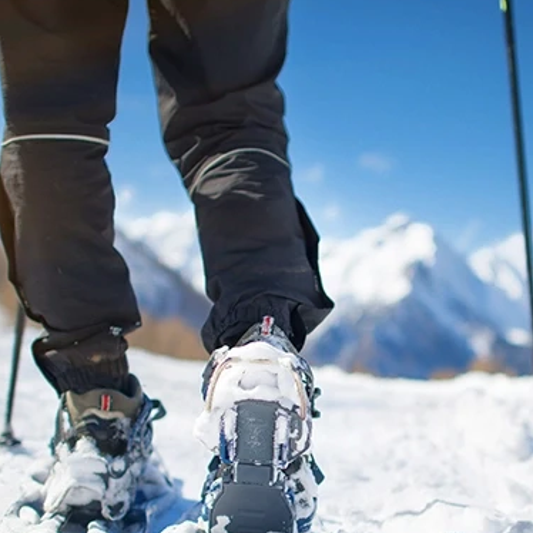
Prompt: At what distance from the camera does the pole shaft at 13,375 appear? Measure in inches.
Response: ~62.0 in

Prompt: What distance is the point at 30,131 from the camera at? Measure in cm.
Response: ~105.5 cm

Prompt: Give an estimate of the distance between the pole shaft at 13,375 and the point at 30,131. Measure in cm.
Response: ~61.4 cm

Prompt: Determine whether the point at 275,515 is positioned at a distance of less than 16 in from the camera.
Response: no

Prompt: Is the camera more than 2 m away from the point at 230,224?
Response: no

